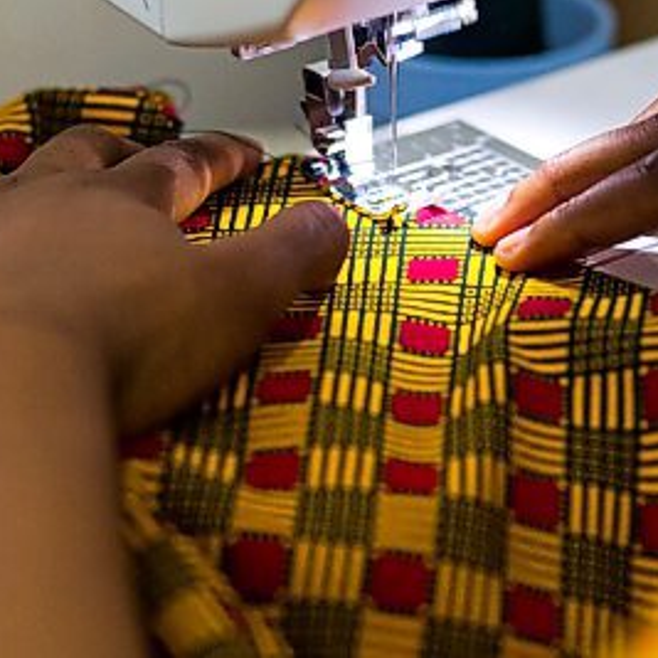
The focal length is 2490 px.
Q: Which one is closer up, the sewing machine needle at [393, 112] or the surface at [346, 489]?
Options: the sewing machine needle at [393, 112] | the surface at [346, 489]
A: the surface at [346, 489]
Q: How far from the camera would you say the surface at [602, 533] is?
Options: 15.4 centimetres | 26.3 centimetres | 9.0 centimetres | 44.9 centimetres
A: 44.9 centimetres
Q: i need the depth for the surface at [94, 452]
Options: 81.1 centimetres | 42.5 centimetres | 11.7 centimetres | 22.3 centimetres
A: 42.5 centimetres
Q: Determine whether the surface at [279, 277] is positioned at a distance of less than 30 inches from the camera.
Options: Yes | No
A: Yes
